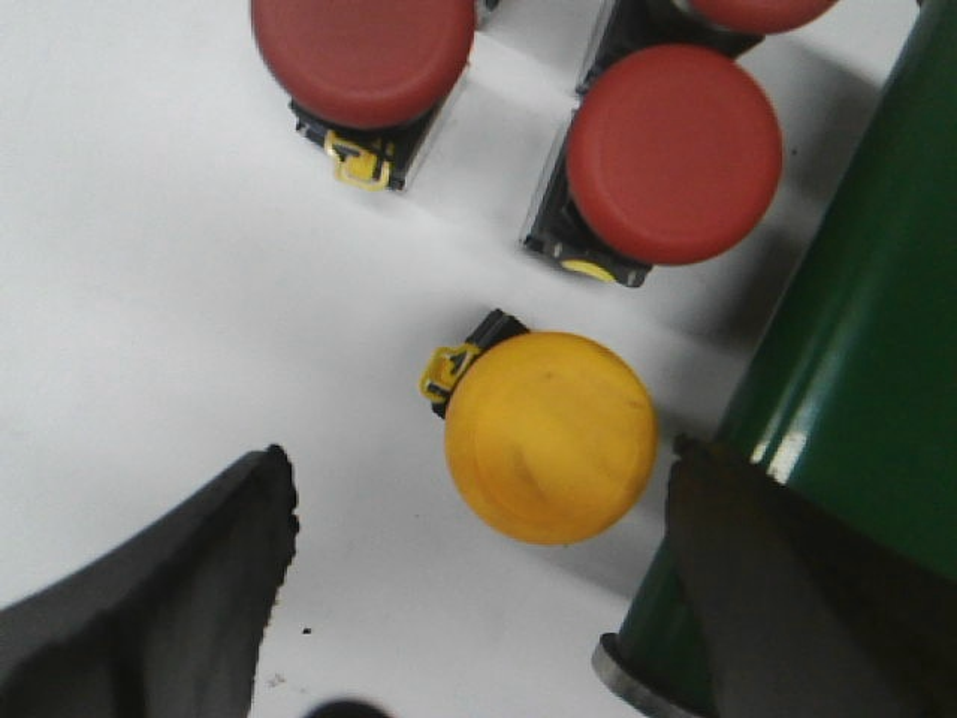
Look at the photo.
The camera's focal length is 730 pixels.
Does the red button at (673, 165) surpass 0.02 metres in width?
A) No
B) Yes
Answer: B
